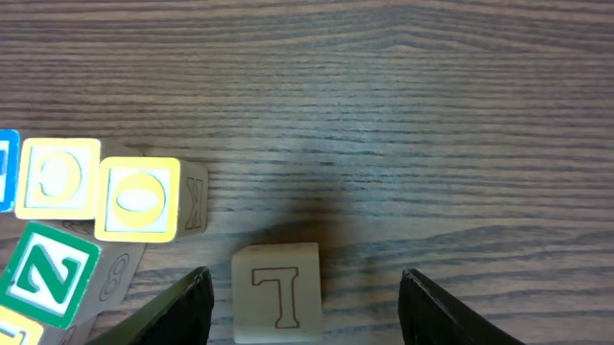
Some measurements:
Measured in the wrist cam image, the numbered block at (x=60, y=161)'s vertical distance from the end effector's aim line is 3 centimetres up.
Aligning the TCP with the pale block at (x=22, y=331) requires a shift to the left.
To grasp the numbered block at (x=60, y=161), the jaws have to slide left.
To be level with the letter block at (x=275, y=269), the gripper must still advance 1 centimetre.
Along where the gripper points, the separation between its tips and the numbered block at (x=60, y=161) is 3 centimetres.
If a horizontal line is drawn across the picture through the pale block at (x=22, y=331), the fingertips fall above it.
